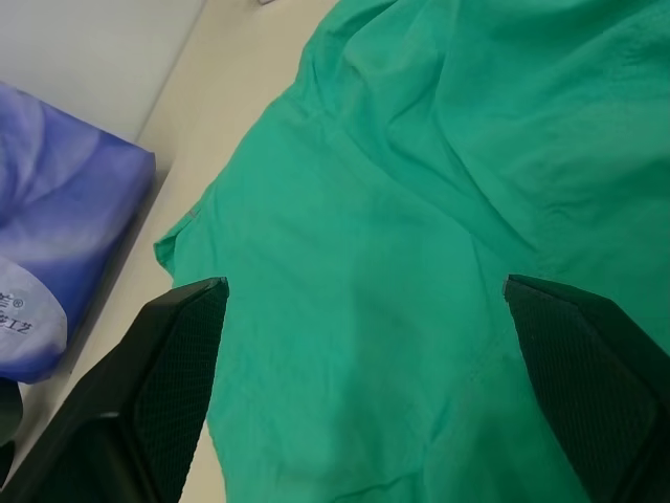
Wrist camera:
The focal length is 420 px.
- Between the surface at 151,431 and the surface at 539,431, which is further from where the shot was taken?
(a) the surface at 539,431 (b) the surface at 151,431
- (a)
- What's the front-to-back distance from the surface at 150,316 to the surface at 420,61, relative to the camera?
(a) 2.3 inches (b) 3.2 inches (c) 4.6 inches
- (c)
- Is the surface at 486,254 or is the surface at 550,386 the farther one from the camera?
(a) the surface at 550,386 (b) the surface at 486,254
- (b)
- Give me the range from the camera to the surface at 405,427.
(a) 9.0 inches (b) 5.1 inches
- (b)
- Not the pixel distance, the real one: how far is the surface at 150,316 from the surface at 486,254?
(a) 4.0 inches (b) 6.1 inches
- (a)
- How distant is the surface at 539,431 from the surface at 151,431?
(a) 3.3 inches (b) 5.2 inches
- (a)
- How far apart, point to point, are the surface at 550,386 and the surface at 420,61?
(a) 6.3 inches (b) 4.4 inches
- (a)
